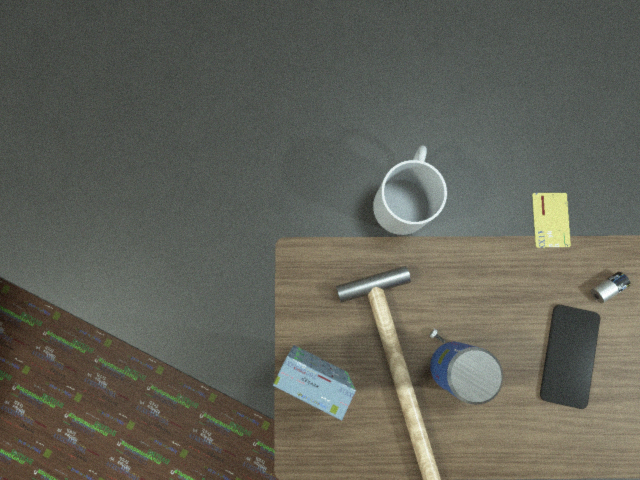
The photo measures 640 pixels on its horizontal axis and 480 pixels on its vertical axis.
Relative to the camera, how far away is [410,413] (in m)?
0.753

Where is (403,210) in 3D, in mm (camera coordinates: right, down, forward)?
(131, -46, 812)

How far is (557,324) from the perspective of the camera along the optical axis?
0.787m

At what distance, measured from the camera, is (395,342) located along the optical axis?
2.514 feet

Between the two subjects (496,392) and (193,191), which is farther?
(193,191)

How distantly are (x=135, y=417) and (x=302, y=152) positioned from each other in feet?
3.431

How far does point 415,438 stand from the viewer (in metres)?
0.750

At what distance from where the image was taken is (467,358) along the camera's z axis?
0.680 metres

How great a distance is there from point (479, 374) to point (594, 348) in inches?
9.10

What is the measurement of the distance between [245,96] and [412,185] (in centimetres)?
30.4

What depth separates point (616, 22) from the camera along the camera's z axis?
0.857m

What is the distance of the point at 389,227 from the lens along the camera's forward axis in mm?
782

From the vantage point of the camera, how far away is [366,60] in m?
0.846

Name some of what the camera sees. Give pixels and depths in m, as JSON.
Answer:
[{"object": "mug", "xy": [410, 195], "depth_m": 0.815}, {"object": "phone", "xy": [570, 356], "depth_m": 0.781}]

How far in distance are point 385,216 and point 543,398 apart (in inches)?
14.23

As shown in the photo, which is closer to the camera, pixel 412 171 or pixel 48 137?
pixel 412 171

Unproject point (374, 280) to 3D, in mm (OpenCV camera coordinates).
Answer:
(81, 60, 776)

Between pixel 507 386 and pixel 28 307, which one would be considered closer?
pixel 507 386
